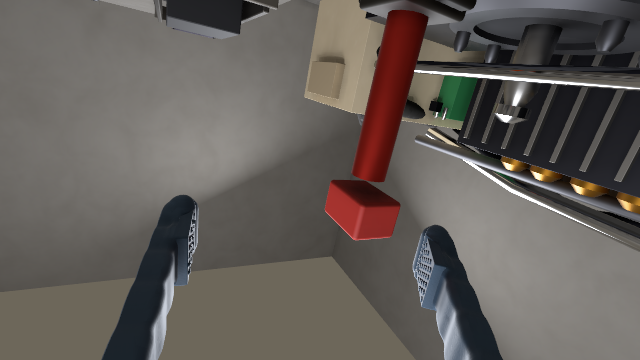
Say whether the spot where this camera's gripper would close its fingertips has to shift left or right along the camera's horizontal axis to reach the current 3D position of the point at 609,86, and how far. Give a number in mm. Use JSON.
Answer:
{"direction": "right", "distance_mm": 604}

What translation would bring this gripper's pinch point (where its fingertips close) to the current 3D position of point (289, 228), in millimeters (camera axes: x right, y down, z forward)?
(-380, 581, 3600)

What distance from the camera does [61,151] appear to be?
8.193ft

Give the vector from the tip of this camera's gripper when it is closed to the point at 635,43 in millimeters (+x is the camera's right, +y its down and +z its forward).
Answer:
(807, -378, 585)

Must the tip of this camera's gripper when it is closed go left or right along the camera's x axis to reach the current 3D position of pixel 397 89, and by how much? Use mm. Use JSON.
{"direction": "right", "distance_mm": 36}

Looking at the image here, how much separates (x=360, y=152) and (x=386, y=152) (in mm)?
11

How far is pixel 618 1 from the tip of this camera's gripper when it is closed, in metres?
0.83

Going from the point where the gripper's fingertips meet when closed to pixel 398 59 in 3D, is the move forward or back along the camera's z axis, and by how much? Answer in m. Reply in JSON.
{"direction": "back", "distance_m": 0.059}

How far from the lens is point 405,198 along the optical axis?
118.17 inches

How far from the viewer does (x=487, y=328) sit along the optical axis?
0.341 ft

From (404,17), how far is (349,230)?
87mm

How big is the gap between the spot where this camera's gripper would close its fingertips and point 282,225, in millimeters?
3608

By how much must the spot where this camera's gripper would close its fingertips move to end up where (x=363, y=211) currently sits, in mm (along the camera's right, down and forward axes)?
(23, -19, -50)

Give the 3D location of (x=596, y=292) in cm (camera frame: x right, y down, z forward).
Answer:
(154.7, 62.9, 167.2)

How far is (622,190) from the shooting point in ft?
2.90

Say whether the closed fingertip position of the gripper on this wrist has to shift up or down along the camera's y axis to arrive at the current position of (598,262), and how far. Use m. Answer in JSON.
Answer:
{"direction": "down", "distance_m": 0.429}

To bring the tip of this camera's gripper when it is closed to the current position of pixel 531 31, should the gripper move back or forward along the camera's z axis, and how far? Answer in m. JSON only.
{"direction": "forward", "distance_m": 0.659}

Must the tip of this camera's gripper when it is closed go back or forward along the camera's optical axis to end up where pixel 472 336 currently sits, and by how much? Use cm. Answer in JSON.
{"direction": "back", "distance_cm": 7.4}

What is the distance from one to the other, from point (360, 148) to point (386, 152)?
0.01m

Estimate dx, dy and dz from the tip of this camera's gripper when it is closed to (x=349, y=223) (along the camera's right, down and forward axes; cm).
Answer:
(1.8, -1.3, -4.3)
